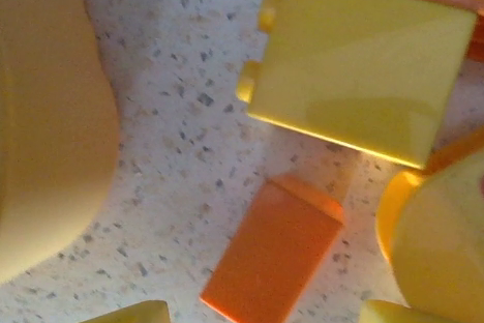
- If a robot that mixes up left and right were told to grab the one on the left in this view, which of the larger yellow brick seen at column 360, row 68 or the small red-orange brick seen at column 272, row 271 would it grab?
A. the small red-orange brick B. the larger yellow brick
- B
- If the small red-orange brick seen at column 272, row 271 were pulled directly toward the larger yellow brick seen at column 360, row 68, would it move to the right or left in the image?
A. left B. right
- B
